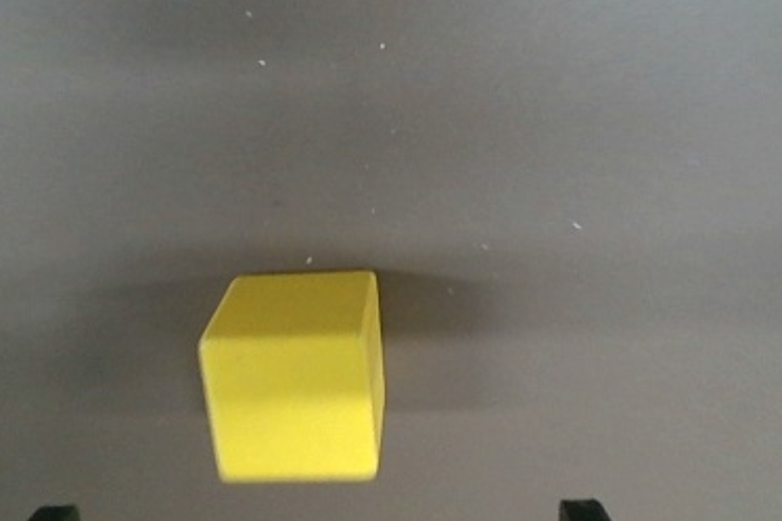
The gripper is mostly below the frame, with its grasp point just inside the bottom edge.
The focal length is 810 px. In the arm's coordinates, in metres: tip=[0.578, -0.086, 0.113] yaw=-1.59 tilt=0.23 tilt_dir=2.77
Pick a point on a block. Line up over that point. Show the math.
Block: at (295, 377)
Spot straight below the gripper: (358, 332)
Error right in the image ~ -0.019 m
Error up in the image ~ -0.012 m
Image right, in the arm's axes = (cos(yaw), sin(yaw)) = (cos(-1.59), sin(-1.59)) = (-0.019, -1.000)
Image up, in the arm's axes = (-sin(yaw), cos(yaw)) = (1.000, -0.019)
Move = error right * image right + error up * image up = -0.019 * (-0.019, -1.000) + (-0.012) * (1.000, -0.019) = (-0.012, 0.019) m
Goal = tip + move = (0.578, -0.086) + (-0.012, 0.019) = (0.566, -0.067) m
Length of the move = sqrt((-0.012)**2 + 0.019**2) = 0.022 m
Lined up already (within 0.02 m)? 0.022 >= 0.02, so no
